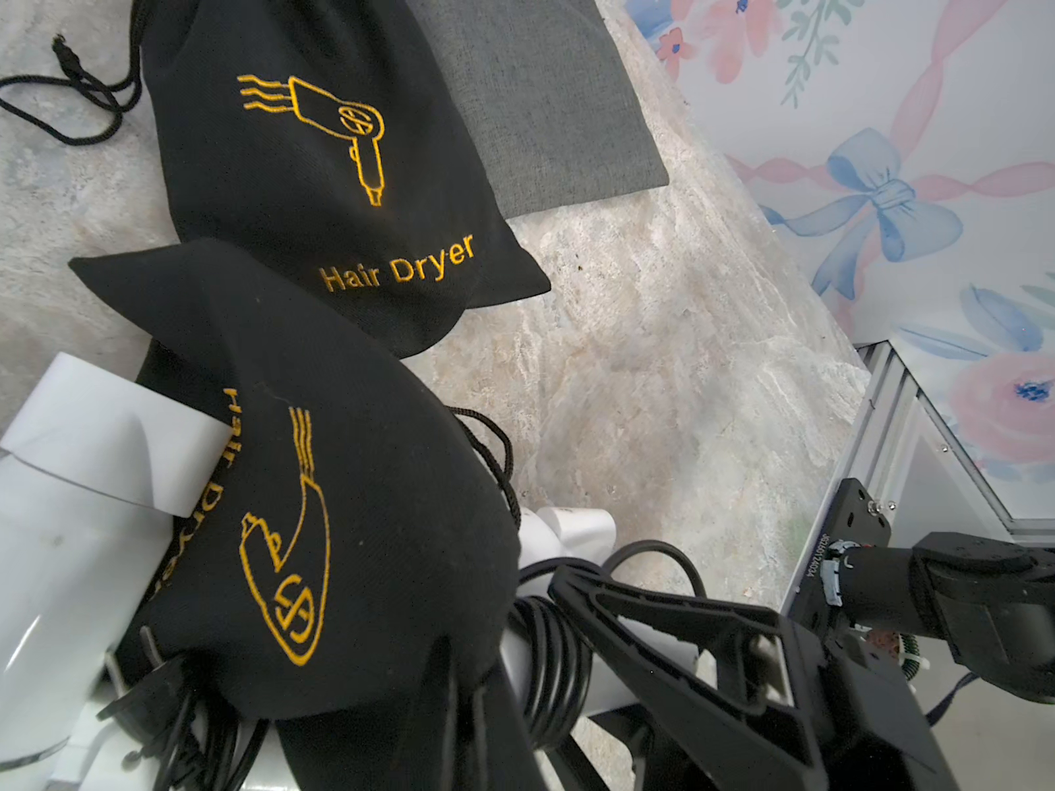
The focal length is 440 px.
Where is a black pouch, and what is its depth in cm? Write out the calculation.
Location: (322, 163)
Edge pixels: (176, 229), (447, 91)
Size in the image = sqrt((447 - 176)^2 + (229 - 91)^2) = 304 px
Physical size ≈ 15.5 cm
Distance from the camera = focal length * physical size / size in the image = 440 * 15.5 / 304 = 22.4 cm
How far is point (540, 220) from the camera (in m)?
0.356
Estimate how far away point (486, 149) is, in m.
0.324
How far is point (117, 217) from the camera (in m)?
0.235
